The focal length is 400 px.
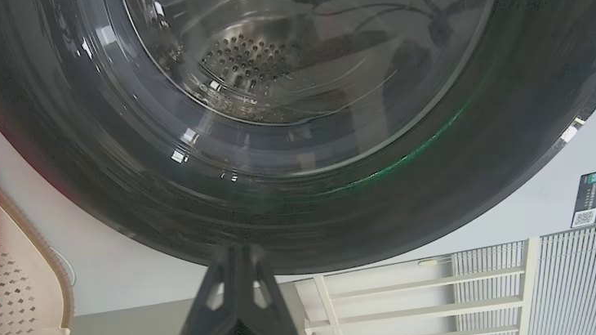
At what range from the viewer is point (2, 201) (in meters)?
0.383

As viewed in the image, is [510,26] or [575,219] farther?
[575,219]

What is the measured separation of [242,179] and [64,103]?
168mm

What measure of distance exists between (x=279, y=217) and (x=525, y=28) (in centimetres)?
23.5

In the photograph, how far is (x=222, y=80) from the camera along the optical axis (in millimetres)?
377

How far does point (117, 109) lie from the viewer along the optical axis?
336 mm

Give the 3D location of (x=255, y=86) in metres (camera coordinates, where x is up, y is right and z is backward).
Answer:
(0.076, -0.041, -0.379)

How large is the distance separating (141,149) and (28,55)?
0.382ft

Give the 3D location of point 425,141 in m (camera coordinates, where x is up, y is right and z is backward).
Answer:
(0.020, 0.102, -0.344)

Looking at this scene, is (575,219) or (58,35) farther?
(575,219)

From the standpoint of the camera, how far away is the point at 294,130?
38.2 centimetres

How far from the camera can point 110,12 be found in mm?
328

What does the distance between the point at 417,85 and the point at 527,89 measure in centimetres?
7.6

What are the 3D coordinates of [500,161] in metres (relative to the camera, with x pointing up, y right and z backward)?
(0.004, 0.154, -0.333)

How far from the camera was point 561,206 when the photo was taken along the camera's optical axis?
1.361ft

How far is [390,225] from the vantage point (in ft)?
1.212

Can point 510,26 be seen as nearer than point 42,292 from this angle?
Yes

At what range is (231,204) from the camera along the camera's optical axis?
37.3cm

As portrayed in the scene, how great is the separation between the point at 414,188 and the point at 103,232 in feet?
1.087

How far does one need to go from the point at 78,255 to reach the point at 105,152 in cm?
19.0

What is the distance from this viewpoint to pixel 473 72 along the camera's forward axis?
32.3 cm
